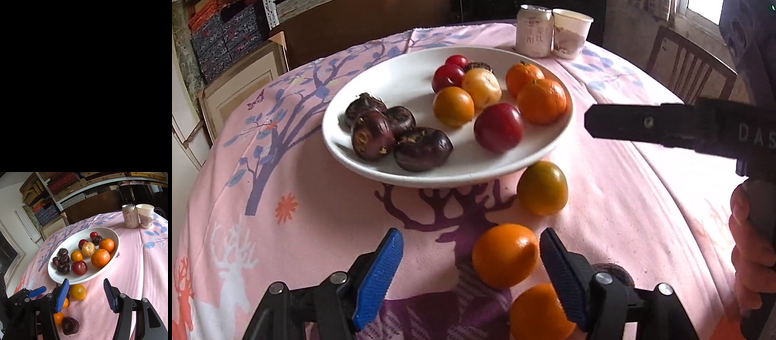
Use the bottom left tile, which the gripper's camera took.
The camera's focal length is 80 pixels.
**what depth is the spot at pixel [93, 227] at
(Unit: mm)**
402 millimeters

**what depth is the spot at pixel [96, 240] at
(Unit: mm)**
260 millimeters

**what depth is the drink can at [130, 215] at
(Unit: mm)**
230 millimeters

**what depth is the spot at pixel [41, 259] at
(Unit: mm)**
430 millimeters

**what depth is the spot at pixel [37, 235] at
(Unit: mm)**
1373 millimeters

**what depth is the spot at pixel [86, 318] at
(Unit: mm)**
129 millimeters

